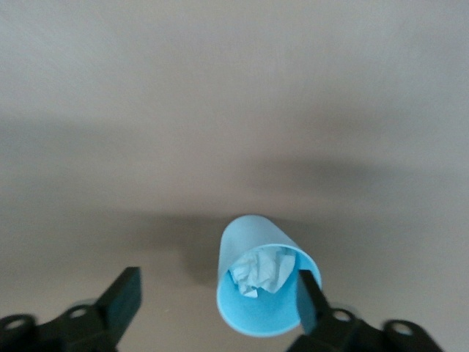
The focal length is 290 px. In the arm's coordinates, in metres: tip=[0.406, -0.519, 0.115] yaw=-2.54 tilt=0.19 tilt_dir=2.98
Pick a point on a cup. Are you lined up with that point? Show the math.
Cup: pixel (267, 315)
Going straight down, the gripper lands at: (210, 221)
Error right in the picture ≈ 0.037 m
Error up in the picture ≈ -0.050 m
Picture right, in the arm's axes = (cos(yaw), sin(yaw)) = (cos(-2.54), sin(-2.54)) = (-0.824, -0.566)
Picture up, in the arm's axes = (-sin(yaw), cos(yaw)) = (0.566, -0.824)
Move = error right × picture right + error up × picture up = 0.037 × (-0.824, -0.566) + (-0.050) × (0.566, -0.824) = (-0.059, 0.020) m
Target = tip + move = (0.406, -0.519) + (-0.059, 0.020) = (0.347, -0.499) m
Length of the move = √((-0.059)² + 0.020²) = 0.062 m
Lined up (within 0.02 m)? 0.062 ≥ 0.02, so no
